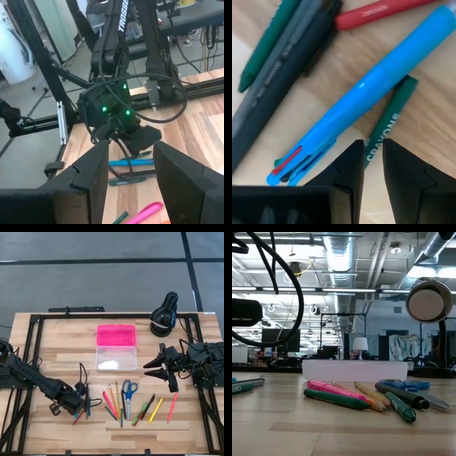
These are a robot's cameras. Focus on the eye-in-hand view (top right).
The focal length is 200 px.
Q: Verify: TCP axis passes within 4.9 cm of the grey pen at (267, 81).
A. Yes
B. No
A: B
Q: lateral offset of the light blue pen at (372, 93) from the gripper fingers?
A: left 0.2 cm
Q: Along the gripper's pointing direction, would the grey pen at (267, 81) lie beyond a 3 cm advance?
A. Yes
B. No
A: B
Q: L/R offset to the green marker at (390, 121) from the tips?
A: right 0.9 cm
